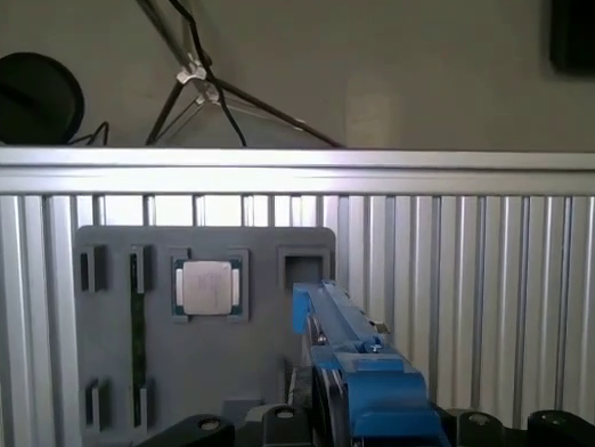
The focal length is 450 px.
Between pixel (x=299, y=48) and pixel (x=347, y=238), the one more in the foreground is pixel (x=347, y=238).
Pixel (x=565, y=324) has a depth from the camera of 0.39 m.
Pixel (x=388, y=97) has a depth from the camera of 1.21 m.
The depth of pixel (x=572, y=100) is 1.24 m.
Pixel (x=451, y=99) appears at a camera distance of 1.22 m.
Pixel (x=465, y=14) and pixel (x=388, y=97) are 0.31 m apart.
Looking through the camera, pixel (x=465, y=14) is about 1.23 m away.
